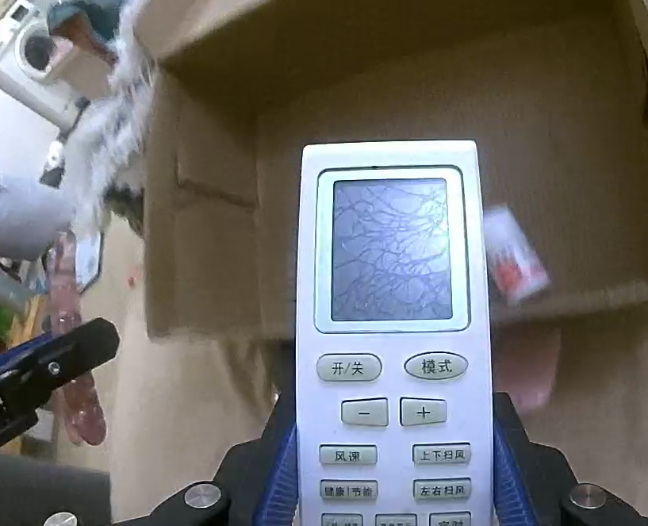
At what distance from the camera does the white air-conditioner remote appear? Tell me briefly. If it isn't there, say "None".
103 mm from the camera.
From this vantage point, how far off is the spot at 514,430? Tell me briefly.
Looks like 94 mm.
